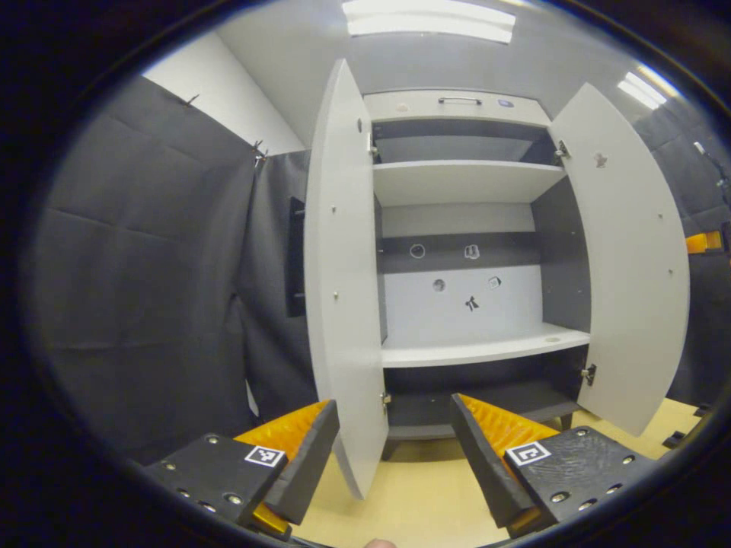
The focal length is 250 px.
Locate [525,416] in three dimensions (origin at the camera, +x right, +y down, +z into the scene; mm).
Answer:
(357, 380, 380)

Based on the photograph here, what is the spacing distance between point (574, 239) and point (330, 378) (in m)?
0.618

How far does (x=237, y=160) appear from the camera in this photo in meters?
1.006

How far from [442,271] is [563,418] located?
625 mm

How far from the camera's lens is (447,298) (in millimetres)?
713

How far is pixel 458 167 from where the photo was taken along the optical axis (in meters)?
0.483

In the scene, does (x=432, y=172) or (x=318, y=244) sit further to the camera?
(x=432, y=172)

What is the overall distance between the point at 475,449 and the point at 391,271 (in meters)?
0.682

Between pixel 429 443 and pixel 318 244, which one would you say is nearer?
pixel 318 244

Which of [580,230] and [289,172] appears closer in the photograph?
[580,230]

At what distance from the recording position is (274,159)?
114.3cm

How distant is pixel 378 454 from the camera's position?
1.033ft

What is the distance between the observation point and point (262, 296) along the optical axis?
96.1 cm

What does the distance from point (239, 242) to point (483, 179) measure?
100.8 centimetres

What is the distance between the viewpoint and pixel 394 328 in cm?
73.7

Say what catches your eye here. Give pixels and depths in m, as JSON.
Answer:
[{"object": "white cabinet", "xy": [461, 305], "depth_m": 0.704}, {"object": "drawer", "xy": [461, 100], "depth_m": 0.451}]

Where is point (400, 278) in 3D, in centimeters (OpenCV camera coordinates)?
(10.9, 1.5, 74.3)

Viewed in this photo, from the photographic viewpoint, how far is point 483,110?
437 mm
